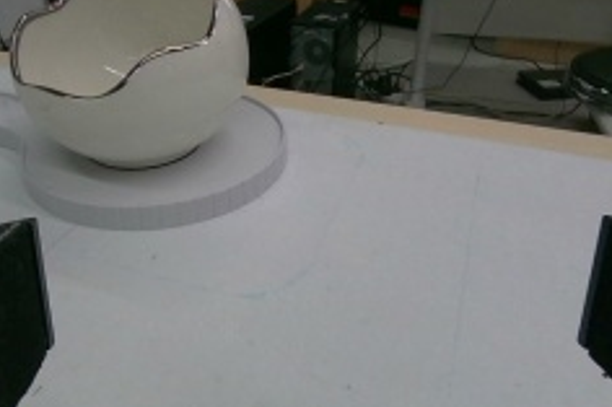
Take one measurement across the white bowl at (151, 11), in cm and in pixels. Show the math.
Actual size ≈ 12.2 cm
Edge pixels: (41, 129), (230, 0)
Apparent size = √((230 - 41)² + (129 - 0)²) = 229 px
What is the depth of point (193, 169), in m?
0.33
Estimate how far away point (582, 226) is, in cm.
29.6
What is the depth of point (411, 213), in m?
0.31
